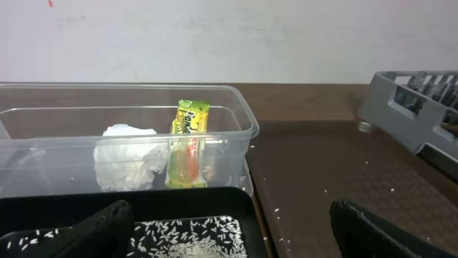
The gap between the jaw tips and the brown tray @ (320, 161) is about 32.0 cm.
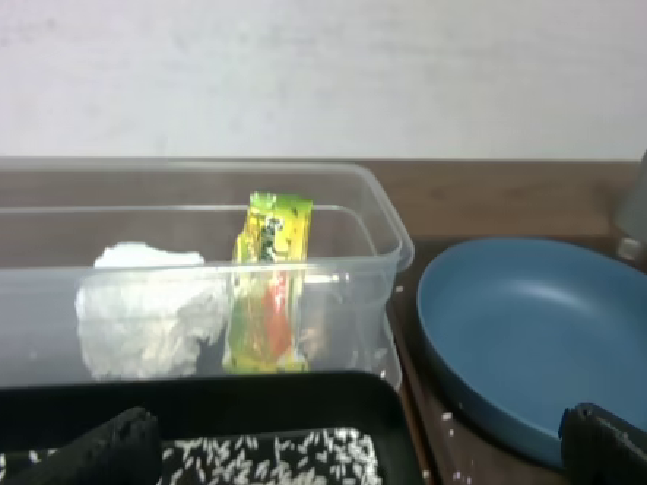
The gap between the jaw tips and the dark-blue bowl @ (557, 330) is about 30.8 cm.
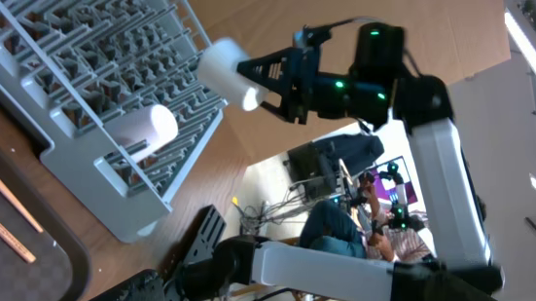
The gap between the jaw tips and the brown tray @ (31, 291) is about 37.4 cm.
